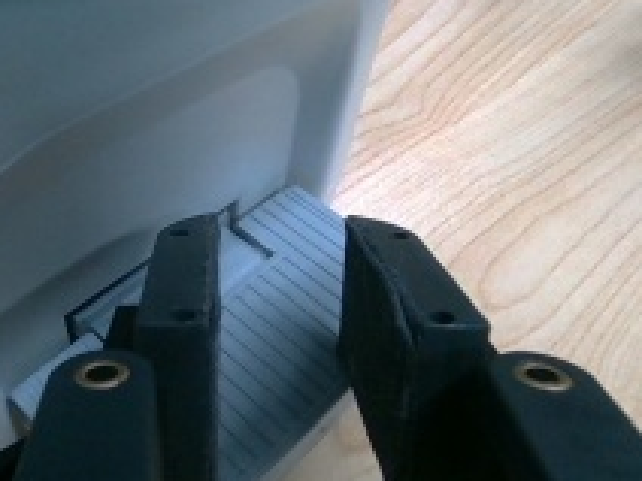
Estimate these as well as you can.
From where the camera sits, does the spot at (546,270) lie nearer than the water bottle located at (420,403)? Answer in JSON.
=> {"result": null}
